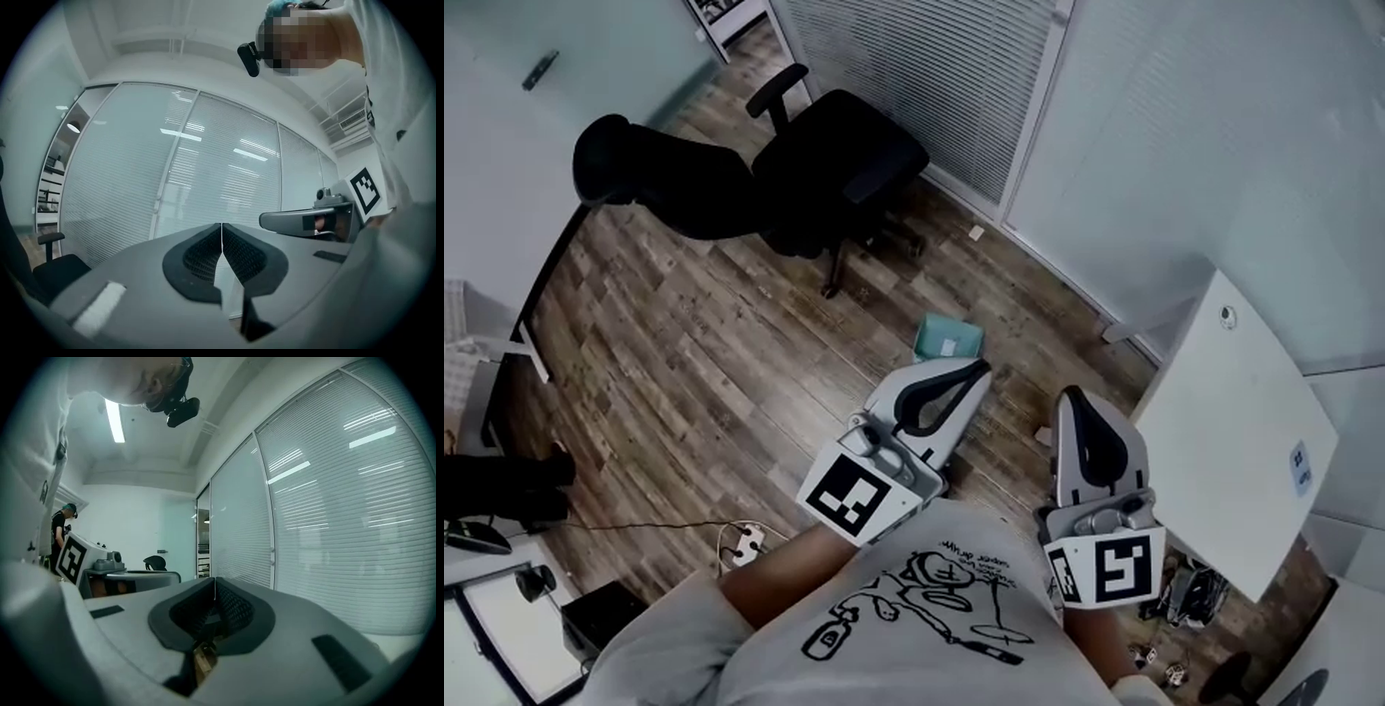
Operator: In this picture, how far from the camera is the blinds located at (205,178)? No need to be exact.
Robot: roughly 0.79 metres
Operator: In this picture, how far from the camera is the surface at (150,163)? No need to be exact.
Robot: roughly 0.69 metres
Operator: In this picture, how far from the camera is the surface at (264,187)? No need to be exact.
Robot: roughly 0.93 metres
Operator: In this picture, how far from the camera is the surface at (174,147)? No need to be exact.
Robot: roughly 0.76 metres
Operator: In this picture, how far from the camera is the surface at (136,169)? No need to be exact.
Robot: roughly 0.65 metres
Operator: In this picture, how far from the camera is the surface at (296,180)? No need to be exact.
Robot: roughly 1.09 metres
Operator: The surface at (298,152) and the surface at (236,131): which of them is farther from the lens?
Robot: the surface at (298,152)
